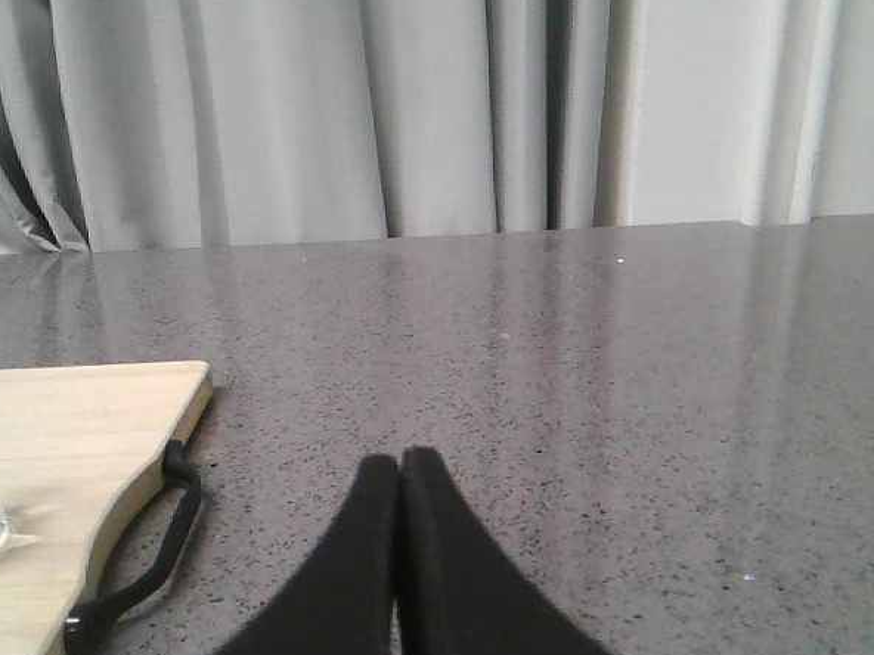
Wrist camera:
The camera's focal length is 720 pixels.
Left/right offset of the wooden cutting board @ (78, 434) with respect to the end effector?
Estimate: 0.145 metres to the left.

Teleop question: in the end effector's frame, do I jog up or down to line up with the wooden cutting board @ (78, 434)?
Move the gripper down.

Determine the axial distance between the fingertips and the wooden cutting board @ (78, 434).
Around 0.190 metres forward.

